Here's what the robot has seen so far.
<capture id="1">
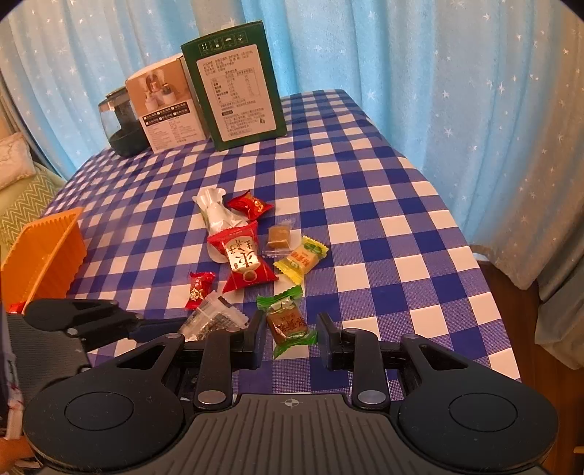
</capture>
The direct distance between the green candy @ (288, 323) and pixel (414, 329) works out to 0.111 meters.
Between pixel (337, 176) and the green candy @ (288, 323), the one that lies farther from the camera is pixel (337, 176).
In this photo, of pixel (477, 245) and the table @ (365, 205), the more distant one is pixel (477, 245).
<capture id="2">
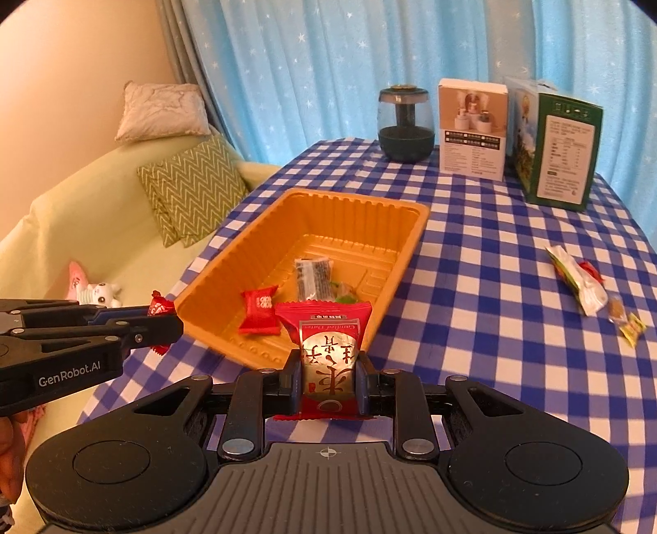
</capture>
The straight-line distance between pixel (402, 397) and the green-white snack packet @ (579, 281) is 0.354 meters.
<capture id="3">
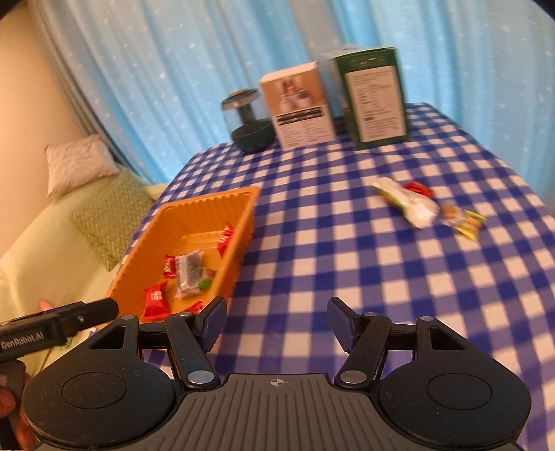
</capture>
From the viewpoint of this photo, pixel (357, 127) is 0.463 meters away.
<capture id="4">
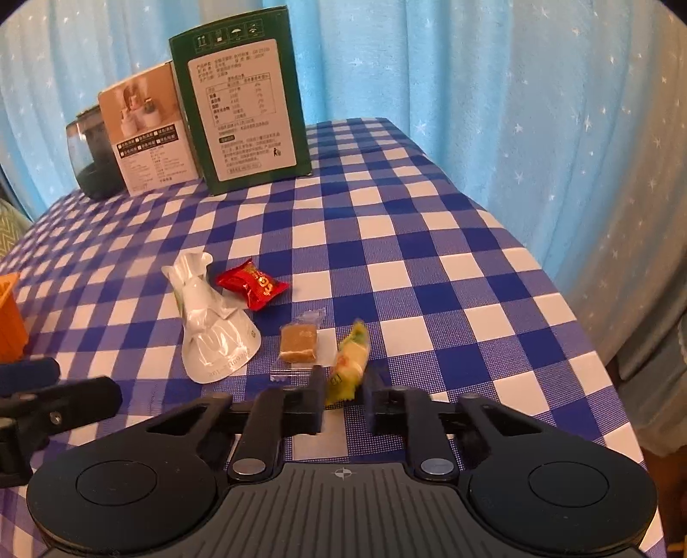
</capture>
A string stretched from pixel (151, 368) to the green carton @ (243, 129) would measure 0.257 meters.
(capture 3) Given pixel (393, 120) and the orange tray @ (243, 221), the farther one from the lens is pixel (393, 120).
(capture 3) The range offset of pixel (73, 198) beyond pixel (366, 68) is 0.661 meters.
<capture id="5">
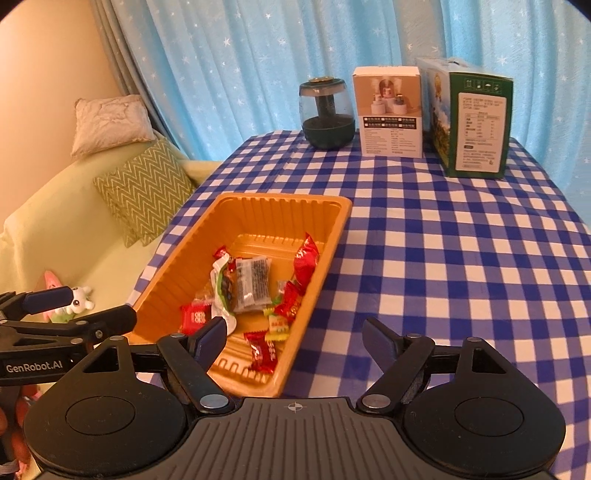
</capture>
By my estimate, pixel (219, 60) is 0.830 meters from the camera.
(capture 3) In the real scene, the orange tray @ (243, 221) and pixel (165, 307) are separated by 0.174 meters, point to point.
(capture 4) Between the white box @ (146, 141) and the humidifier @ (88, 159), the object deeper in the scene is the humidifier.
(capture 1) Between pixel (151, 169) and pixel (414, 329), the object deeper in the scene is pixel (151, 169).
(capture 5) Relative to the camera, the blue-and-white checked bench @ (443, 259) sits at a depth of 0.328 meters.
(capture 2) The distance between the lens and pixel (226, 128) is 1.334 meters.
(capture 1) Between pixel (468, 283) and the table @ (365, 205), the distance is 0.140 meters.
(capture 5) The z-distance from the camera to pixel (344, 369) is 0.263 meters.
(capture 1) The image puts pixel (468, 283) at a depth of 0.204 meters.
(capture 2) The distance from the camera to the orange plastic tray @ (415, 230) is 0.330 meters.
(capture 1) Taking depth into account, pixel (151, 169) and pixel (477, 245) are 1.171 meters apart.
